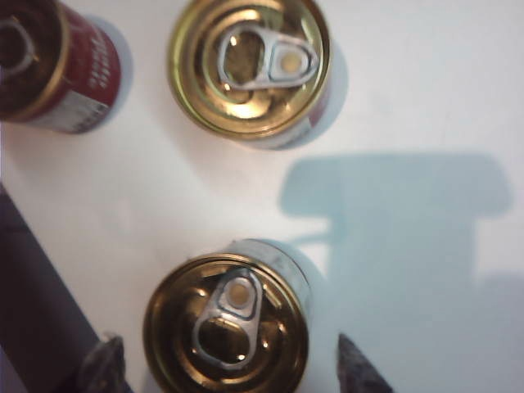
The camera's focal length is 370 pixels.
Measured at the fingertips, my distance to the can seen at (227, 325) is 1.0 in.
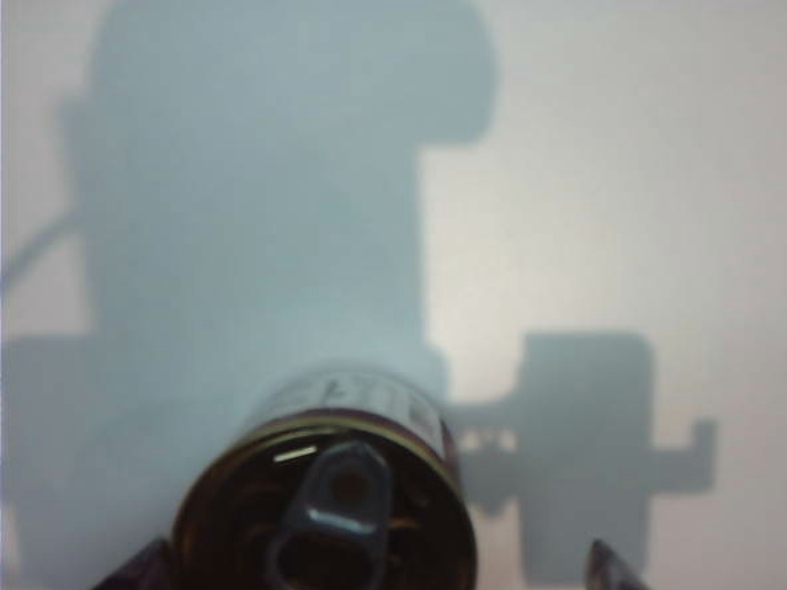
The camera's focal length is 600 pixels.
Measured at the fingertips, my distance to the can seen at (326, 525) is 0.4 in.
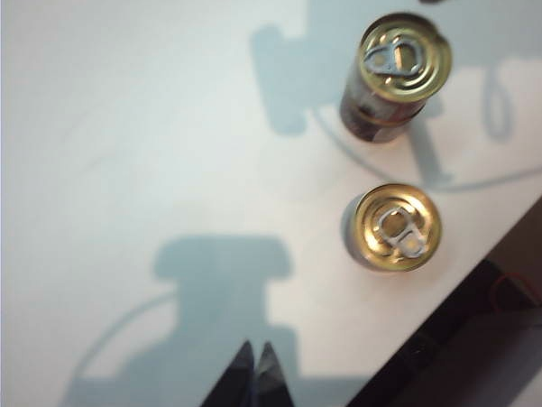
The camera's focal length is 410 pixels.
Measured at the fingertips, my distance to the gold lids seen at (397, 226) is 6.8 in.
